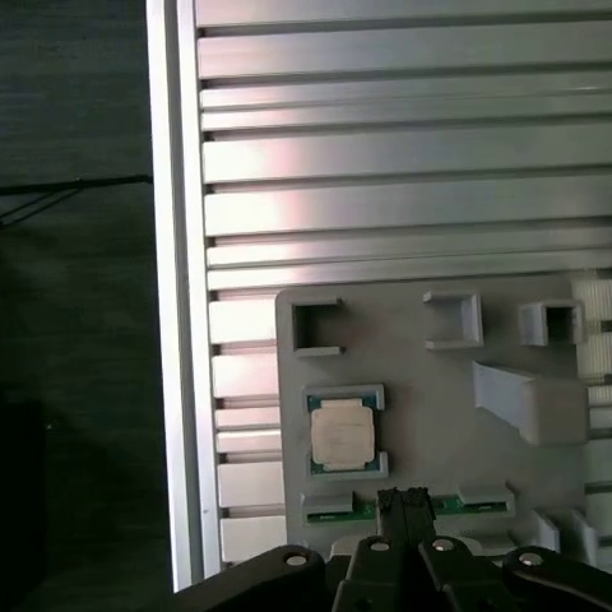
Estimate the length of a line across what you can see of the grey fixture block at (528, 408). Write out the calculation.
True size ≈ 2.9 cm
Edge pixels: (523, 438), (534, 376)
Apparent size = √((534 - 523)² + (438 - 376)²) = 63 px
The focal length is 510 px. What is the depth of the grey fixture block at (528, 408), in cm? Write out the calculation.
Distance = focal length · true size / apparent size = 510 · 2.9 / 63 = 23.5 cm
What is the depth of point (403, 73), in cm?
38.1
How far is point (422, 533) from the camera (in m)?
0.131
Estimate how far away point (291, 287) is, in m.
0.375
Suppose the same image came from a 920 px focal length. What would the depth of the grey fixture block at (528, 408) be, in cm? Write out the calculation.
Distance = focal length · true size / apparent size = 920 · 2.9 / 63 = 42.3 cm
